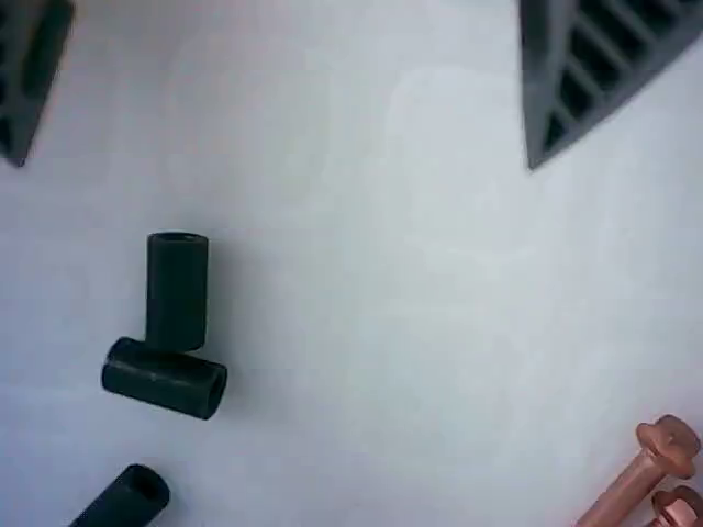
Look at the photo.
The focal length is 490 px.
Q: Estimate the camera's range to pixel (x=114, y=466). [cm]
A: The camera is 26.0 centimeters from pixel (x=114, y=466).
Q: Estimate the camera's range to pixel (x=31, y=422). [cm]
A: The camera is 25.9 centimeters from pixel (x=31, y=422).
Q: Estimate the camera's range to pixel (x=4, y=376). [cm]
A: The camera is 26.1 centimeters from pixel (x=4, y=376).
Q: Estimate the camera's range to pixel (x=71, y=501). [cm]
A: The camera is 25.6 centimeters from pixel (x=71, y=501).
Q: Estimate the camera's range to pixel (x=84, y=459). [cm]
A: The camera is 25.9 centimeters from pixel (x=84, y=459).
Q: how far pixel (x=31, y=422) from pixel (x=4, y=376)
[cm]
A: Around 2.8 centimeters.
